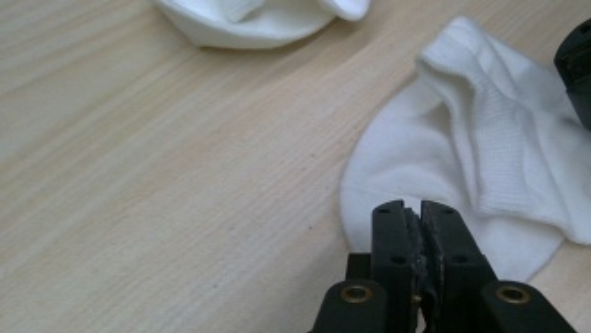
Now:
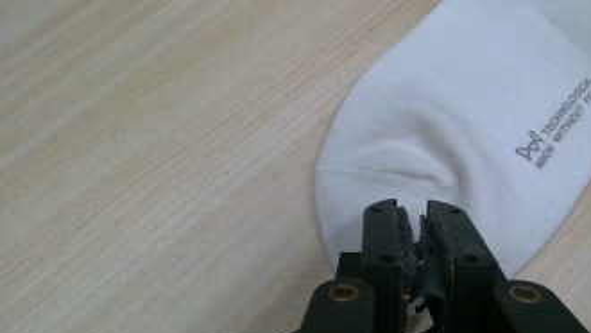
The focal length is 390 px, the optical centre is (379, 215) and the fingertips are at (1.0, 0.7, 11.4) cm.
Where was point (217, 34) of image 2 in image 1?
[211, 140]
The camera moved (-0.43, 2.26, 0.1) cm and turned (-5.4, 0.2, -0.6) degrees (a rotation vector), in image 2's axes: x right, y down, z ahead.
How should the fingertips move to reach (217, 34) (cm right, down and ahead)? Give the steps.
Same point in image 1: (211, 140)
Lens distortion: small
Corrected for the turn = (211, 140) rotated by (5.4, -0.2, 0.6) degrees = (206, 99)
Shift in y = 99 - 34 = 65 px
Pixels from centre = 99 - 215 = -116 px
Depth = (focal length · move down - pixels from centre · move ahead) / shift = (390 · 2.26 - (-116) · 0.1) / 65 = (881.4 - (-11.6)) / 65 = 893 / 65 = 13.7 cm
Right of the camera = (x - centre x) · depth / focal length = (217 - 379) · 13.7 / 390 = -5.7 cm
Down from the camera = (y - centre y) · depth / focal length = (34 - 215) · 13.7 / 390 = -6.4 cm
Offset = (right, down, depth) - fingertips = (-5.7, -6.4, 13.7) - (1.0, 0.7, 11.4) = (-6.7, -7.1, 2.3) cm
Between the fingers? no
